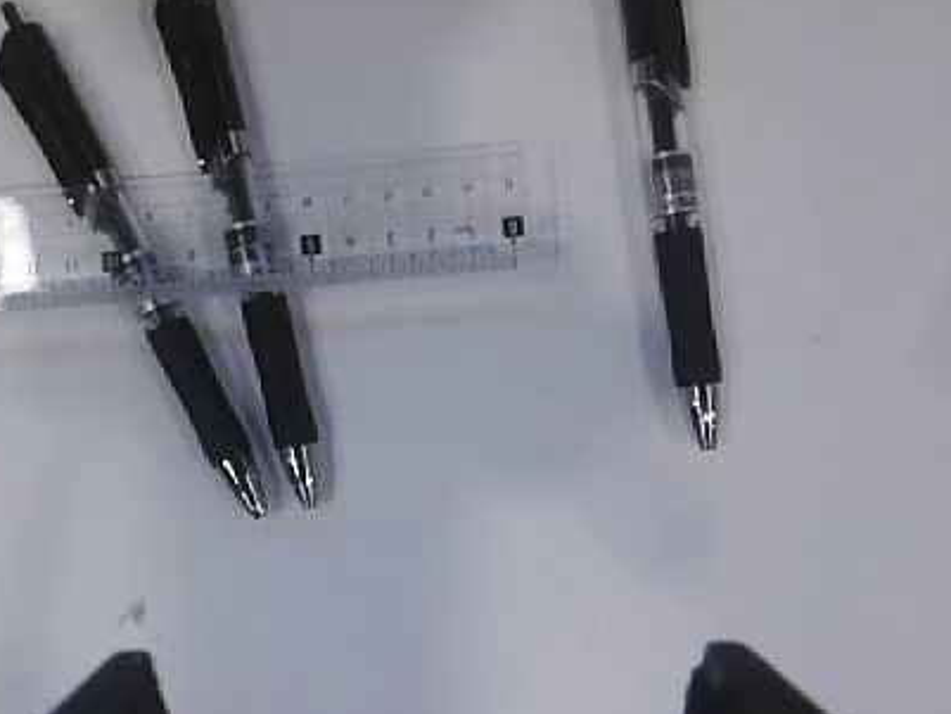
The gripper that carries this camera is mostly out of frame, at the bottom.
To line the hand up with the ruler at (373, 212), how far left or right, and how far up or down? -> 0.7 cm left; 0.4 cm up
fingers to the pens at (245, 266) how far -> 18.7 cm
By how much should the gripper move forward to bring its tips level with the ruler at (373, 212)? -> 18.8 cm
